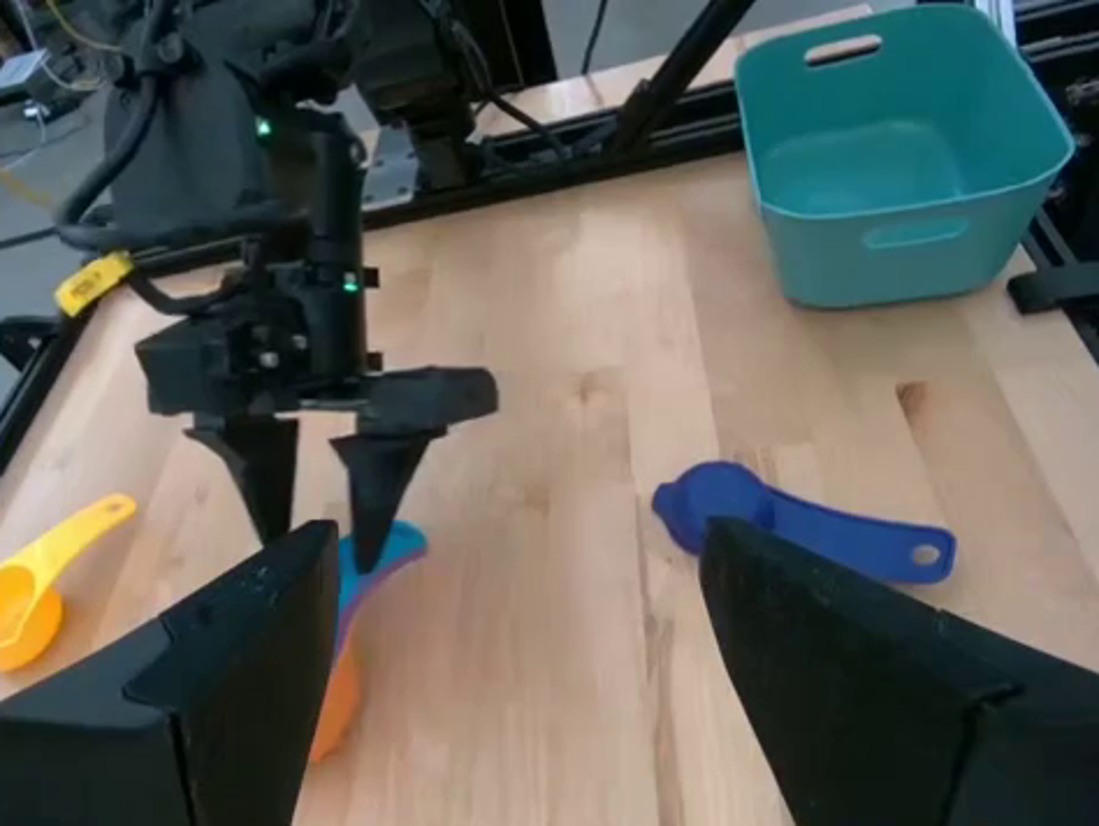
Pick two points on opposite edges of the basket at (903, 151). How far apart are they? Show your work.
True size ≈ 18.1 cm
Edges: (754, 188), (1064, 121)
Apparent size = √((1064 - 754)² + (188 - 121)²) = 317 px
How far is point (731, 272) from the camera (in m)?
0.49
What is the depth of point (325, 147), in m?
0.31
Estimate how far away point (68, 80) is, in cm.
362.5
